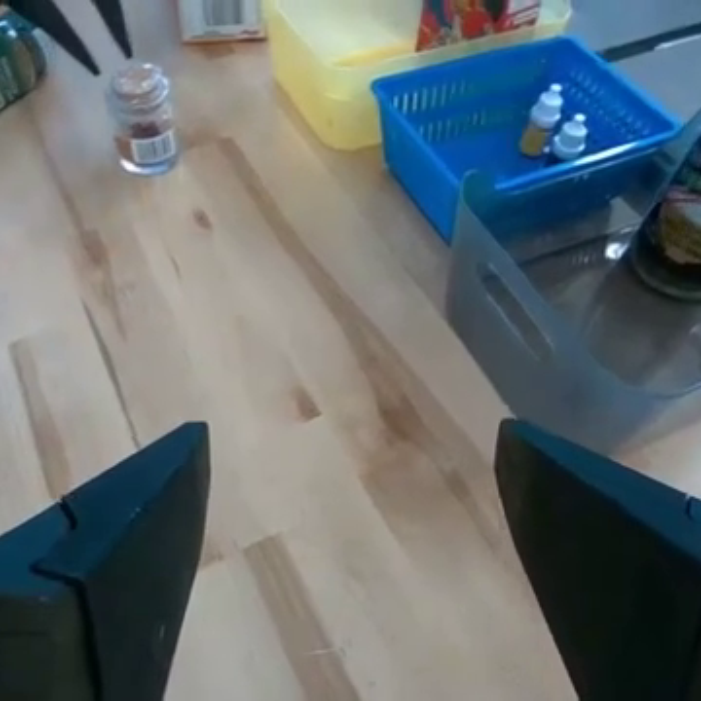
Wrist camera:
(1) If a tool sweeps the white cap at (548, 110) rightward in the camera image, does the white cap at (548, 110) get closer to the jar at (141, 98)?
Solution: No.
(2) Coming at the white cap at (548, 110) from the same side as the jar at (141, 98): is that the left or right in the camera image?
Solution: Left.
